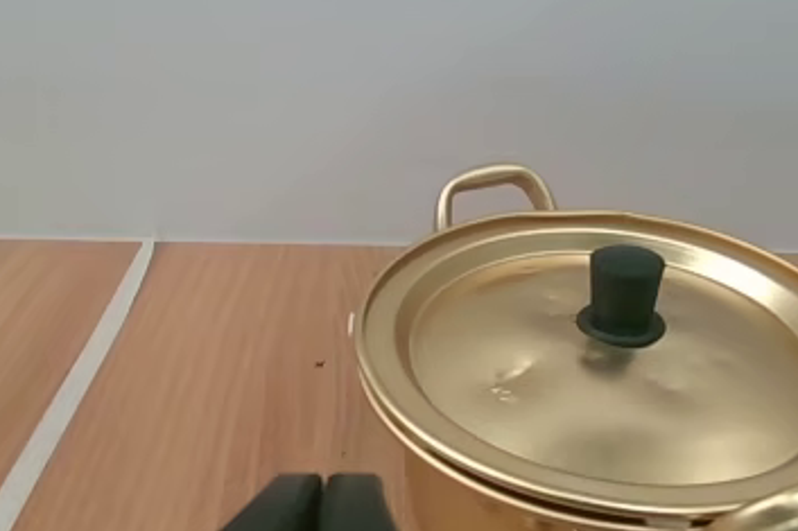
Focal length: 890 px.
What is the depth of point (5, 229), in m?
0.502
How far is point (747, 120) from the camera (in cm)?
46.4
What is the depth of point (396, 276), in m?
0.321
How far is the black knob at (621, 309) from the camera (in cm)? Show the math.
Physical size ≈ 3.3 cm
Edges: (621, 245), (621, 349)
Size in pixels = 349 - 245 = 104 px
Distance from the camera = focal length · physical size / size in pixels = 890 · 3.3 / 104 = 28.2 cm
